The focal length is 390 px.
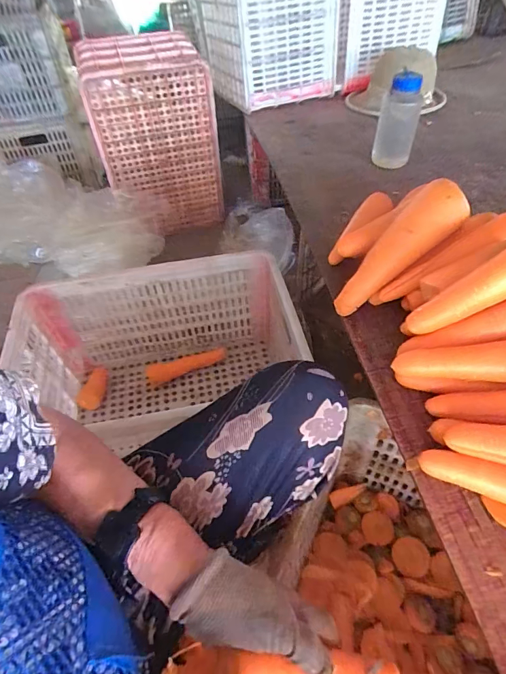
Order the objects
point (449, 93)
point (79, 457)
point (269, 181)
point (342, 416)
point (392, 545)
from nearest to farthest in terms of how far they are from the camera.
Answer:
point (79, 457) → point (342, 416) → point (392, 545) → point (449, 93) → point (269, 181)

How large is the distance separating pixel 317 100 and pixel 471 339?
1.004 meters

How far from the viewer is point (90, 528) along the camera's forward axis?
1.108 ft

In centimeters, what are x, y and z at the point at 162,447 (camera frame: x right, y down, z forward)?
(-9.8, 11.9, 41.8)

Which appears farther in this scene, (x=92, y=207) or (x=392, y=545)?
(x=92, y=207)

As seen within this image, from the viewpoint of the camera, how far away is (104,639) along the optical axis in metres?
0.276

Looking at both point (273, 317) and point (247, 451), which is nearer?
point (247, 451)

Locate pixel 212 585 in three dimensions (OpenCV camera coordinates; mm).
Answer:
(-32, 194, 303)

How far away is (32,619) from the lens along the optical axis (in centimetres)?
24.1

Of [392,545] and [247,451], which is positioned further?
[392,545]

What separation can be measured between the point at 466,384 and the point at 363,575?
38.3 cm

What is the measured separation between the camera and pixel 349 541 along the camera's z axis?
68.2 centimetres

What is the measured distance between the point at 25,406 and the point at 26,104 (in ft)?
4.447

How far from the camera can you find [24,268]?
1244 millimetres

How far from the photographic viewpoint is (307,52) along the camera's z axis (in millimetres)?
1094

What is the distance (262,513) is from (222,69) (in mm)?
1277

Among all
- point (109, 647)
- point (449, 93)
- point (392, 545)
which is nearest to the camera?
point (109, 647)

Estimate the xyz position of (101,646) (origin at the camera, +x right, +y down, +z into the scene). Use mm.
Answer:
(-105, 215, 270)

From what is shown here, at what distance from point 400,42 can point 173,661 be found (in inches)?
59.94

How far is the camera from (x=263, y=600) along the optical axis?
0.992 feet

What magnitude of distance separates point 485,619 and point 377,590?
0.977ft

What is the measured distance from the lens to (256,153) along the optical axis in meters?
1.295

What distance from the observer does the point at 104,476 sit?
0.365 meters
